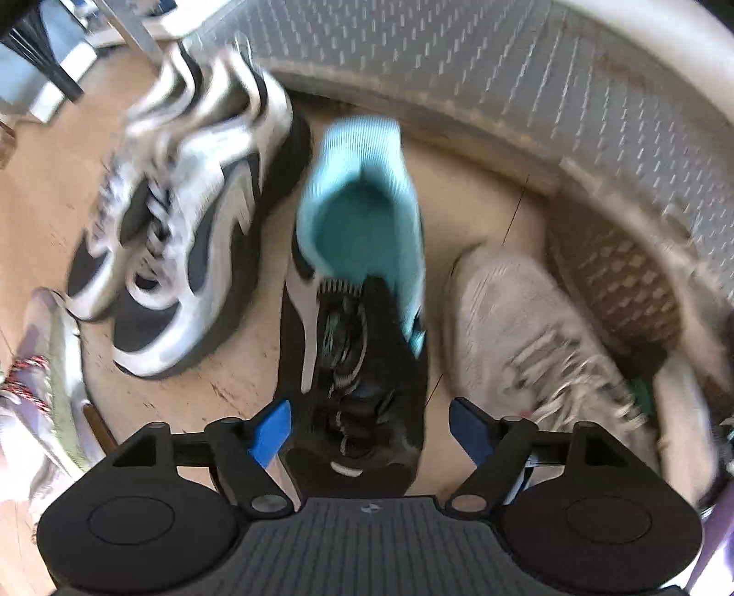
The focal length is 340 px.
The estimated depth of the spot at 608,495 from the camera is 5.0 centimeters.
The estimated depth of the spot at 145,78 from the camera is 30.1 centimeters.
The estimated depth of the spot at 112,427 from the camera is 21.5 centimeters.
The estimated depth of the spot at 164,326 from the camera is 17.8 centimeters.
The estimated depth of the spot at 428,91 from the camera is 20.1 centimeters.
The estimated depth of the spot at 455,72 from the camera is 18.6 centimeters.
